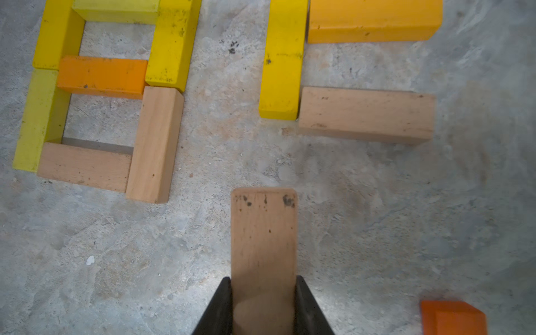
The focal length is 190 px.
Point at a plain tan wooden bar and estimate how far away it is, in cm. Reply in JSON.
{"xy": [389, 116], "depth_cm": 13.2}
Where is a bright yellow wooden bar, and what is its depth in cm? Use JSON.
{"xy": [285, 37], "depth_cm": 14.6}
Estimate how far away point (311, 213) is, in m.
0.148
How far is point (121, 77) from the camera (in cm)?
16.5
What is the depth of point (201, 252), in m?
0.158
